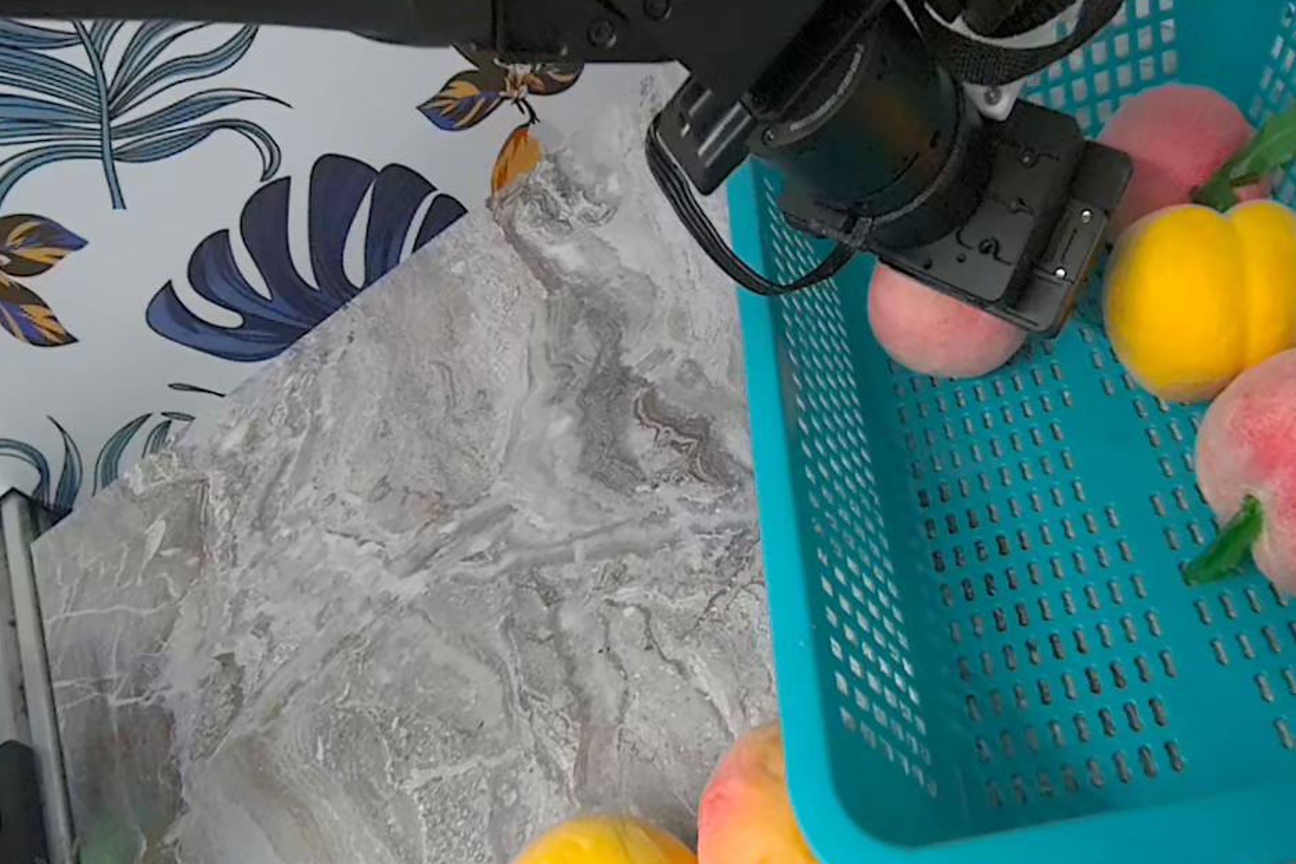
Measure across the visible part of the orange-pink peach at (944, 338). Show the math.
Physical size ≈ 6.1 cm
Edges: (869, 304), (1001, 364)
Apparent size = √((1001 − 869)² + (364 − 304)²) = 145 px
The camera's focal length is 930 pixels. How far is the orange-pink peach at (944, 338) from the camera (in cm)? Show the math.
Depth = focal length × physical size / apparent size = 930 × 6.1 / 145 = 39.1 cm
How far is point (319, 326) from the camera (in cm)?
62.5
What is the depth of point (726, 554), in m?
0.42
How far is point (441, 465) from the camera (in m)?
0.51
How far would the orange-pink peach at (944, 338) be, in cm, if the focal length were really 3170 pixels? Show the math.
Depth = focal length × physical size / apparent size = 3170 × 6.1 / 145 = 133.4 cm
